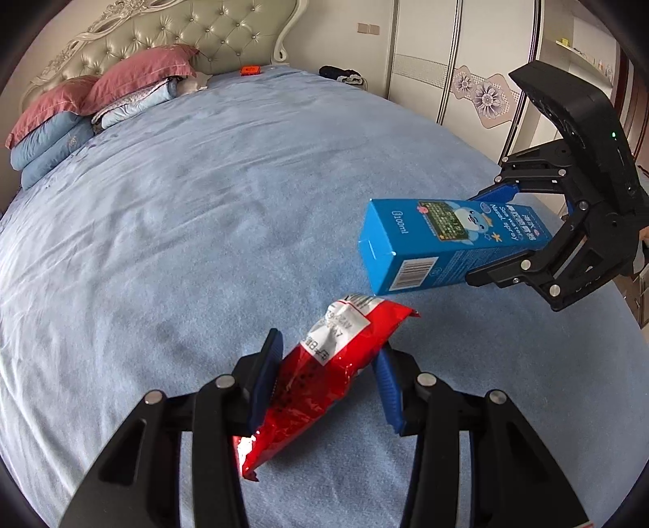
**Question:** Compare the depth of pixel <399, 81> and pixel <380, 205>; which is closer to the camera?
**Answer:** pixel <380, 205>

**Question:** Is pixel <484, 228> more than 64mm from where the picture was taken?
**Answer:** Yes.

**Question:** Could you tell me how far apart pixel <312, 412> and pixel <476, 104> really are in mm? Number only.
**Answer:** 1710

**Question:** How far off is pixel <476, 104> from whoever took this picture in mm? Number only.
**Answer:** 1045

